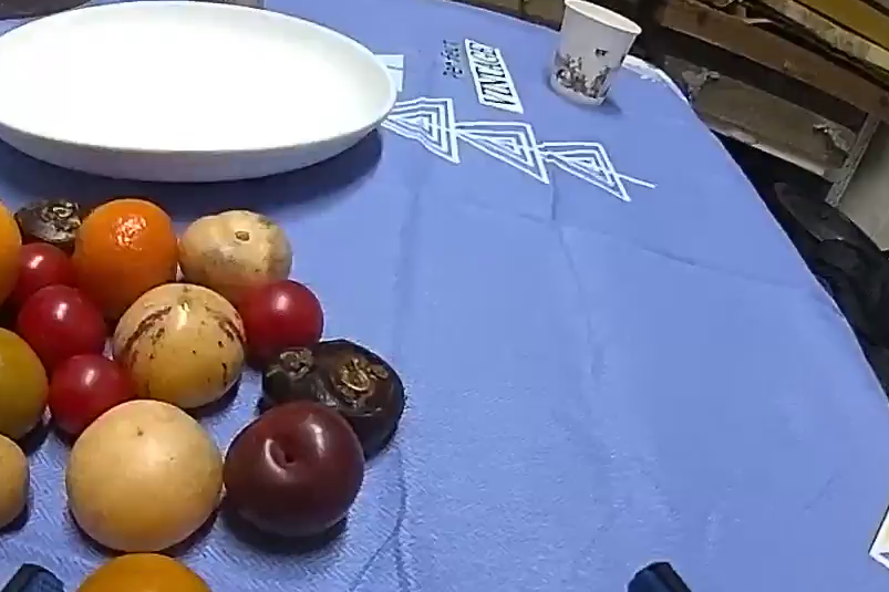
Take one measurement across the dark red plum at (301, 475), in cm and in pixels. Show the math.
Real size ≈ 3.8 cm
Edge pixels: (223, 473), (363, 477)
Size in pixels = √((363 − 223)² + (477 − 473)²) = 140 px
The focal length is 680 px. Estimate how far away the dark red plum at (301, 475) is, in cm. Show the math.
Depth = focal length × real size / size in pixels = 680 × 3.8 / 140 = 18.5 cm
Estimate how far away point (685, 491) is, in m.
0.24
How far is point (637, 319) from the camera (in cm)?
31.7
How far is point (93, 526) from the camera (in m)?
0.18
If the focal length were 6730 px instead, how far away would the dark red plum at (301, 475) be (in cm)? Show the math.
Depth = focal length × real size / size in pixels = 6730 × 3.8 / 140 = 182.7 cm
